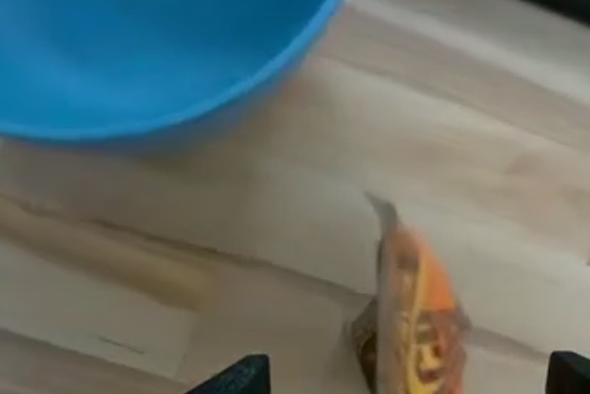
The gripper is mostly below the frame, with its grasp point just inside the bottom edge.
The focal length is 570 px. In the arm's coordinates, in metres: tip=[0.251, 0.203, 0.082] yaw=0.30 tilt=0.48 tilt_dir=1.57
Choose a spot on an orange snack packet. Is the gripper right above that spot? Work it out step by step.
Orange snack packet: at (415, 368)
Going straight down, the gripper lands at: (406, 374)
Error right in the image ≈ 0.002 m
Error up in the image ≈ 0.000 m
Image right, in the arm's axes = (cos(yaw), sin(yaw)) = (cos(0.30), sin(0.30)) = (0.955, 0.296)
Image up, in the arm's axes = (-sin(yaw), cos(yaw)) = (-0.296, 0.955)
Move = error right × image right + error up × image up = 0.002 × (0.955, 0.296) + 0.000 × (-0.296, 0.955) = (0.002, 0.001) m
Target = tip + move = (0.251, 0.203) + (0.002, 0.001) = (0.253, 0.204) m
Distance to move = √(0.002² + 0.001²) = 0.002 m
Lined up (within 0.02 m)? 0.002 < 0.02, so yes
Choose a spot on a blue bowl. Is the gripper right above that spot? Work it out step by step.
Blue bowl: at (78, 39)
Going straight down, the gripper lands at: (406, 374)
Error right in the image ≈ -0.099 m
Error up in the image ≈ 0.116 m
Image right, in the arm's axes = (cos(yaw), sin(yaw)) = (cos(0.30), sin(0.30)) = (0.955, 0.296)
Image up, in the arm's axes = (-sin(yaw), cos(yaw)) = (-0.296, 0.955)
Move = error right × image right + error up × image up = -0.099 × (0.955, 0.296) + 0.116 × (-0.296, 0.955) = (-0.129, 0.081) m
Target = tip + move = (0.251, 0.203) + (-0.129, 0.081) = (0.122, 0.284) m
Distance to move = √((-0.129)² + 0.081²) = 0.152 m
Lined up (within 0.02 m)? 0.152 ≥ 0.02, so no
